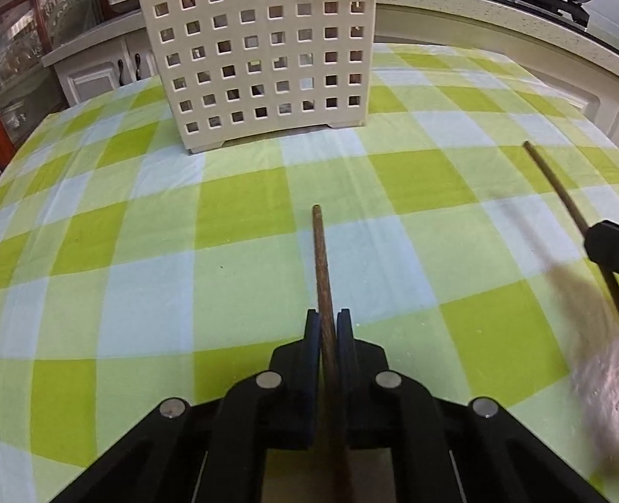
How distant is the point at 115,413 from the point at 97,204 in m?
0.155

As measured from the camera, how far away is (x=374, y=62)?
320mm

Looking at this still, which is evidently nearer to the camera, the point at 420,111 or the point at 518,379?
the point at 518,379

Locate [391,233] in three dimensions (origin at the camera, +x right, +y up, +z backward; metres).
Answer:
(0.043, 0.009, -0.161)

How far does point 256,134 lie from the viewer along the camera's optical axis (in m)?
0.215

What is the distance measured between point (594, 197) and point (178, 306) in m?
0.303

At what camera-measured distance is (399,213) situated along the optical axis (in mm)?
169

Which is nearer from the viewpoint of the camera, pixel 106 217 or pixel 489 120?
pixel 106 217

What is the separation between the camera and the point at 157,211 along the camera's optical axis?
0.183 m

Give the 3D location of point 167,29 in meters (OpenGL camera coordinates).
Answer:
(-0.087, 0.131, -0.138)

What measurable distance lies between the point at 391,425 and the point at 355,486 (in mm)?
51

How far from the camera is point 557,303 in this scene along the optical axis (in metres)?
0.126

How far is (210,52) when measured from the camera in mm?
158

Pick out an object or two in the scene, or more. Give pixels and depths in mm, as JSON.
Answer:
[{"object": "perforated utensil caddy", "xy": [254, 57], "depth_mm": 167}, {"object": "checked tablecloth", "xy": [127, 235], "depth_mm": 173}]

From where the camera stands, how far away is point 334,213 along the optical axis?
0.562ft

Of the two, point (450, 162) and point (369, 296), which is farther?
point (450, 162)

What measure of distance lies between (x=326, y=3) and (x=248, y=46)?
5.5cm

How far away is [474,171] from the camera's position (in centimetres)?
19.0
